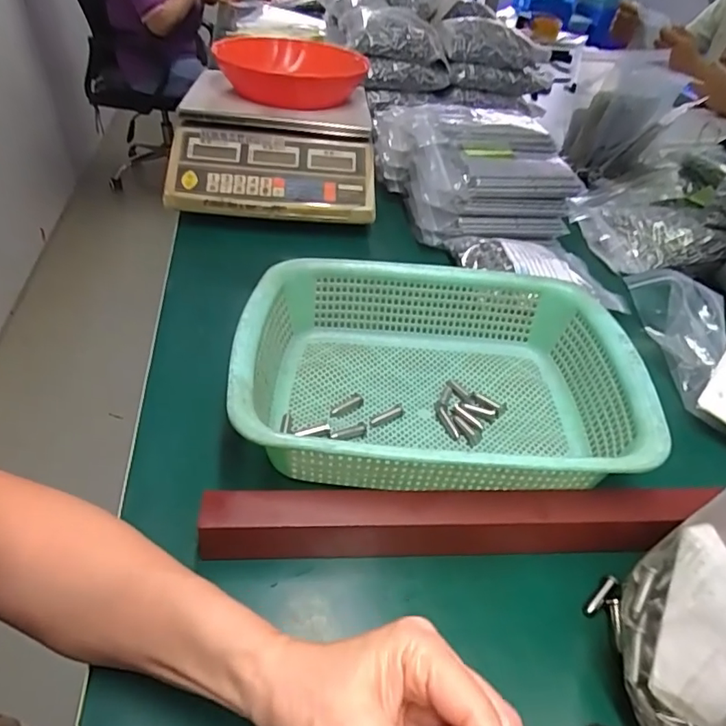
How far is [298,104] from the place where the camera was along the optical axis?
0.67 m

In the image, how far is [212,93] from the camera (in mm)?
699

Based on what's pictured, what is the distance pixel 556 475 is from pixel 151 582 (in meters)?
0.25

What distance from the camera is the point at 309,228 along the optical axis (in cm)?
66.3

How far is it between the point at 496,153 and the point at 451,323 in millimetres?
291

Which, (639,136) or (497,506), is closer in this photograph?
(497,506)

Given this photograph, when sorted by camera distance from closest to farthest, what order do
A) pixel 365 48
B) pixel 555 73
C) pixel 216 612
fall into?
pixel 216 612 → pixel 365 48 → pixel 555 73

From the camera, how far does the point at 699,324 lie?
50.7 centimetres

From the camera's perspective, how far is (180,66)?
5.708 feet

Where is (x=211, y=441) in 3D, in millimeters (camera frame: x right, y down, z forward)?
(-116, 60, 400)

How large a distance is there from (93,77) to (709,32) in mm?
1860

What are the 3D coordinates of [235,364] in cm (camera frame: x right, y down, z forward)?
(-8.6, 0.1, 35.4)

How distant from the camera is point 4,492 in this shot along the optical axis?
28.8 cm

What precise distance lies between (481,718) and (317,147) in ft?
2.07

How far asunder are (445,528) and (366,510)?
5.2 centimetres

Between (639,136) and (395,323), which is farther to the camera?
(639,136)

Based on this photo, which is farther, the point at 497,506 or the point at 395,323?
the point at 395,323

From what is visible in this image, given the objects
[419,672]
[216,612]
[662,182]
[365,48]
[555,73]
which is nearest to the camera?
[419,672]

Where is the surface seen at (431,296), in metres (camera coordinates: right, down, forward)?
(0.064, -0.062, 0.484)

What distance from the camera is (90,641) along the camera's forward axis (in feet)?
0.85

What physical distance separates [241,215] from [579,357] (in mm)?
420

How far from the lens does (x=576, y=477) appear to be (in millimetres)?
350

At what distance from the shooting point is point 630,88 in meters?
0.80
